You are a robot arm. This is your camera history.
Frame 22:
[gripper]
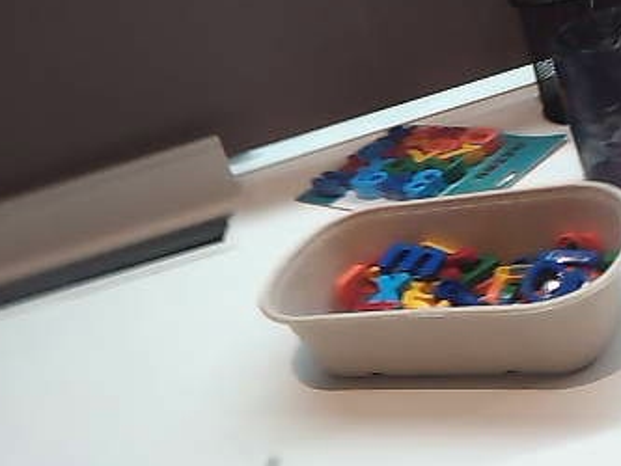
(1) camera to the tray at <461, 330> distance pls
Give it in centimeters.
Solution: About 36.9 centimetres.
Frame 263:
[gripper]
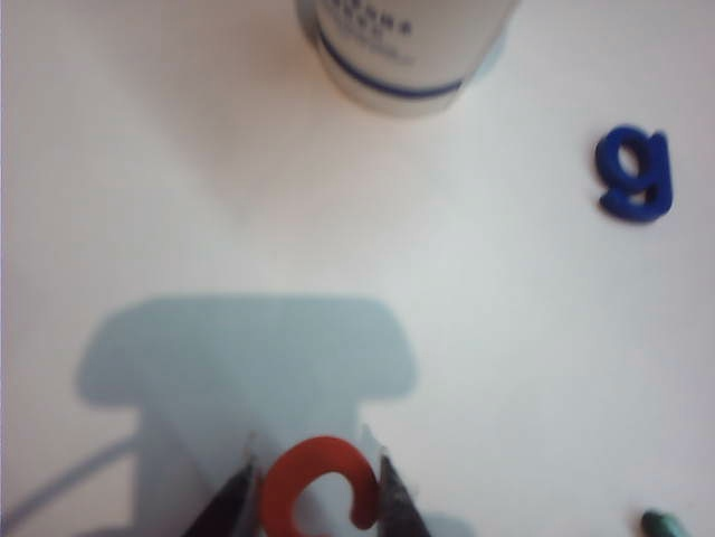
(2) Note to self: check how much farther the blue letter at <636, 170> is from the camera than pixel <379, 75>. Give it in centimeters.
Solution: About 2.5 centimetres.
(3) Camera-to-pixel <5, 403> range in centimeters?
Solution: About 12.1 centimetres.
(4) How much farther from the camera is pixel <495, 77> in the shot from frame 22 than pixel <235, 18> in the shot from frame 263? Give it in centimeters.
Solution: 56.5 centimetres.
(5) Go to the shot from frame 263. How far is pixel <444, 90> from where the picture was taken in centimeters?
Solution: About 15.0 centimetres.
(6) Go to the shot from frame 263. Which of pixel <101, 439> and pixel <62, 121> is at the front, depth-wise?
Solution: Pixel <101, 439>.
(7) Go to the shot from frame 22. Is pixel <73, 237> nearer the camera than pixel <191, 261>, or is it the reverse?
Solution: Pixel <191, 261>.
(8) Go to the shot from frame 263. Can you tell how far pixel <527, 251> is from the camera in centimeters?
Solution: About 15.3 centimetres.
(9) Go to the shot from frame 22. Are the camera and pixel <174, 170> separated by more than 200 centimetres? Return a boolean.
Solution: False
